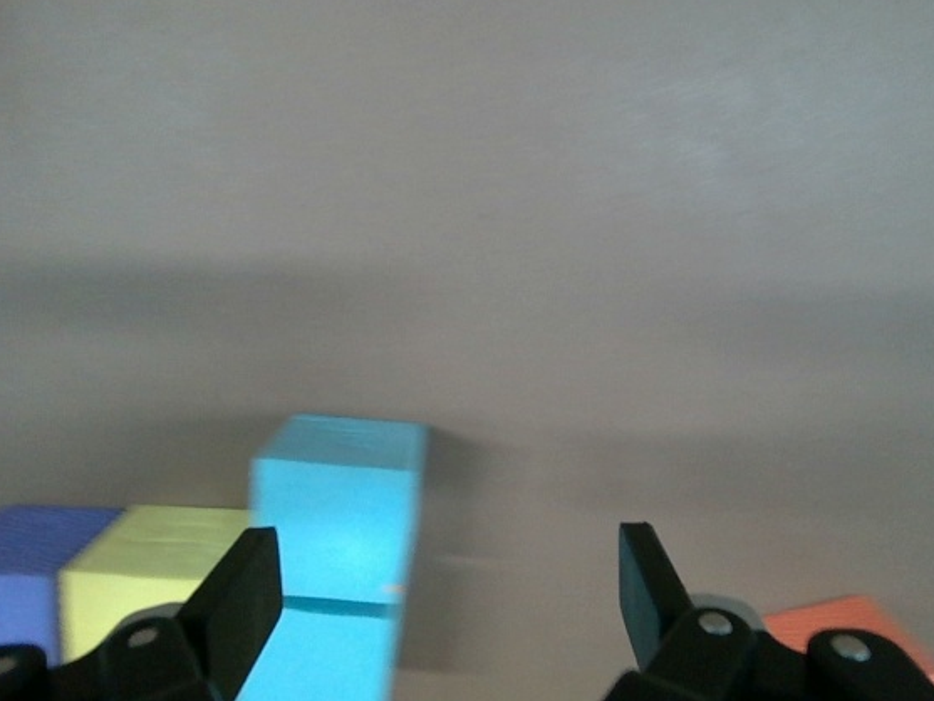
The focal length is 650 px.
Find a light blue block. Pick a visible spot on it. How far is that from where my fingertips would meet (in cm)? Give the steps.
Where the fingertips would meet: at (450, 539), depth ≈ 16.4 cm
Light blue block: at (339, 480), depth ≈ 25.3 cm
Forward = object depth − fingertip depth = 25.3 − 16.4 = 8.9 cm
Right of the fingertips ≈ -4.9 cm
Down from the fingertips ≈ 1.0 cm
Distance = √(forward² + right² + down²) = √(8.9² + (-4.9)² + 1.0²) = 10.2 cm
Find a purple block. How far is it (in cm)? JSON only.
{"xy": [10, 555], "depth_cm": 27.3}
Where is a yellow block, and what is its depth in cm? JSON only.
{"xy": [156, 552], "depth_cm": 28.0}
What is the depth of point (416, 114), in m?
0.292
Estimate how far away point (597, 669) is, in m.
0.340
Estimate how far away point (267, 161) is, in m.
0.293
